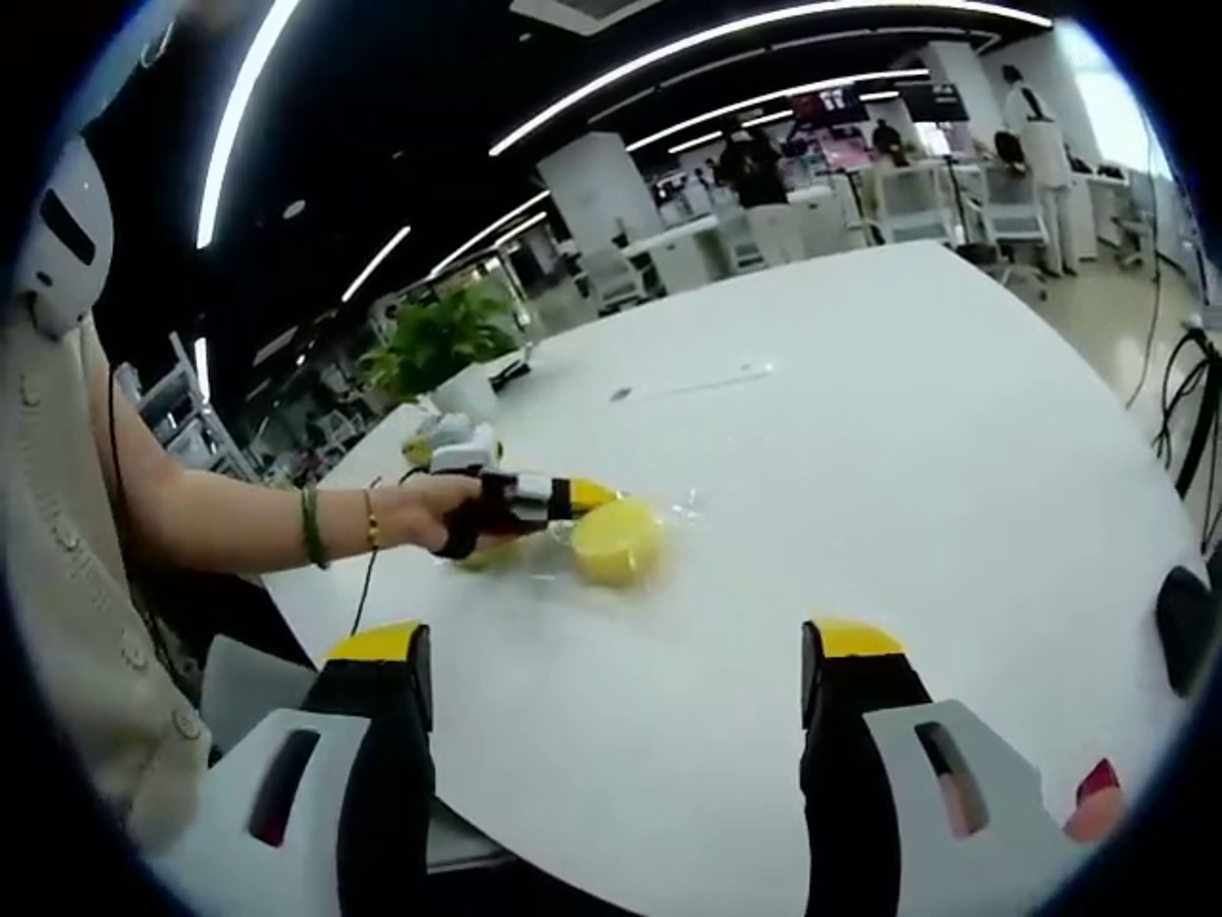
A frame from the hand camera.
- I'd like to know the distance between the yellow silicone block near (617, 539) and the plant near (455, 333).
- 27.9 inches
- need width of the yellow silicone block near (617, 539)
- 3.0 inches
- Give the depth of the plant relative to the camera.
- 32.8 inches
